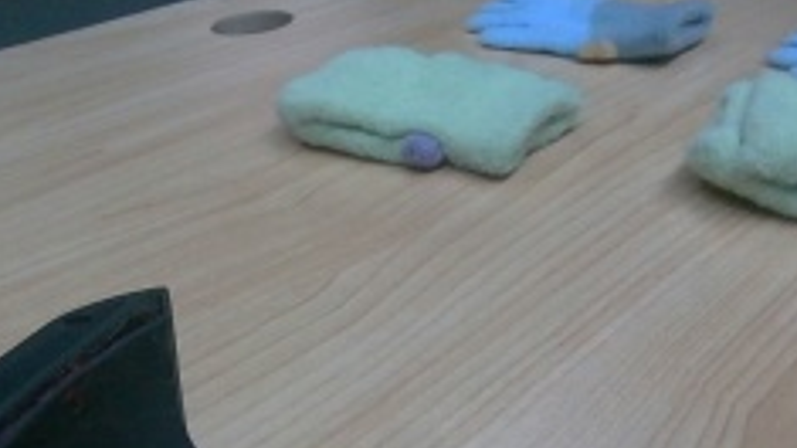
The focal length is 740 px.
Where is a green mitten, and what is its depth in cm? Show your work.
Location: (401, 106)
Edge pixels: (283, 93), (570, 127)
Size in pixels = √((570 − 283)² + (127 − 93)²) = 289 px
True size ≈ 11.4 cm
Distance from the camera = focal length × true size ÷ size in pixels = 740 × 11.4 ÷ 289 = 29.2 cm
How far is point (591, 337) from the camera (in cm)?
19.7
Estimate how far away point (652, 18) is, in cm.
35.7
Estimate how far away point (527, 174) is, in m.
0.27
